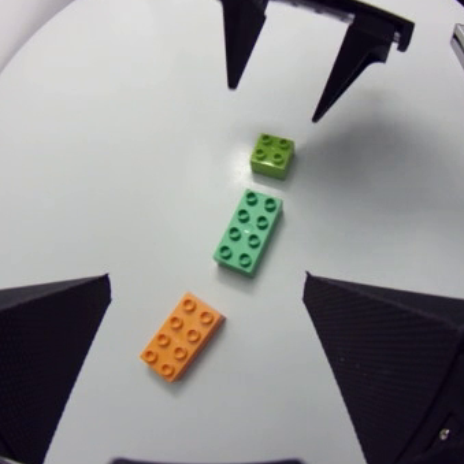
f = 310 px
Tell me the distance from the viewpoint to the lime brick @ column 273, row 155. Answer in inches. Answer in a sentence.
From the viewpoint of this photo, the lime brick @ column 273, row 155 is 10.1 inches away.

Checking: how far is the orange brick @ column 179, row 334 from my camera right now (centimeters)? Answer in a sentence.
The depth of the orange brick @ column 179, row 334 is 20.8 centimeters.

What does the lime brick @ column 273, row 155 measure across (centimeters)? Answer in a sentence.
The width of the lime brick @ column 273, row 155 is 3.5 centimeters.

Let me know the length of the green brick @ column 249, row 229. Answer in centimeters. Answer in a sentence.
The longest measurement of the green brick @ column 249, row 229 is around 6.3 centimeters.

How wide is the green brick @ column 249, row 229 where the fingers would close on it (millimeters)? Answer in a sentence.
In reality, the green brick @ column 249, row 229 is 34 millimeters wide.

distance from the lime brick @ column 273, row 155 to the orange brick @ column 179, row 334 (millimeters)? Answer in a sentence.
The distance separating the lime brick @ column 273, row 155 and the orange brick @ column 179, row 334 is roughly 161 millimeters.

